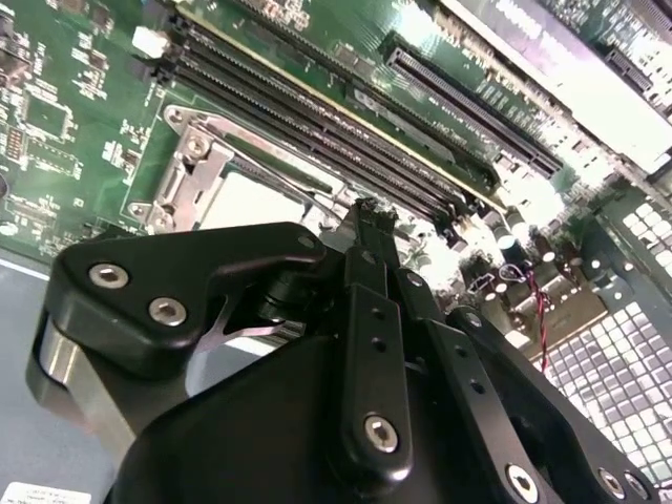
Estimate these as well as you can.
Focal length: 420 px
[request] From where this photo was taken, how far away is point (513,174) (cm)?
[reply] 18.7 cm
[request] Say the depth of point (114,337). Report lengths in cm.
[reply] 6.8 cm
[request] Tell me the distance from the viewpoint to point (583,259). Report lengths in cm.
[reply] 21.0 cm
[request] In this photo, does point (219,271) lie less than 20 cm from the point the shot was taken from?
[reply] yes
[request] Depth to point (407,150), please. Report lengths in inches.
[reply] 5.7 in
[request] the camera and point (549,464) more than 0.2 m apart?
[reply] no
